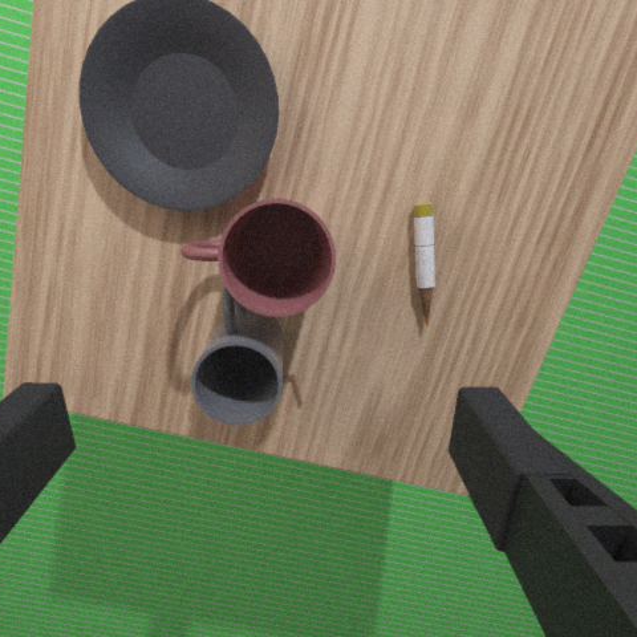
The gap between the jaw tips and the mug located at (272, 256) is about 31cm.
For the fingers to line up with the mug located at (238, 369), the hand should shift 6cm left.
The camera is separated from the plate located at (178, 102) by 35cm.
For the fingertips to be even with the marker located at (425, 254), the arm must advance 30cm.
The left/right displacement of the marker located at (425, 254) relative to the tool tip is 12cm right.
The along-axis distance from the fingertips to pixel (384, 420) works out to 29cm.
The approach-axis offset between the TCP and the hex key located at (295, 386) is 29cm.
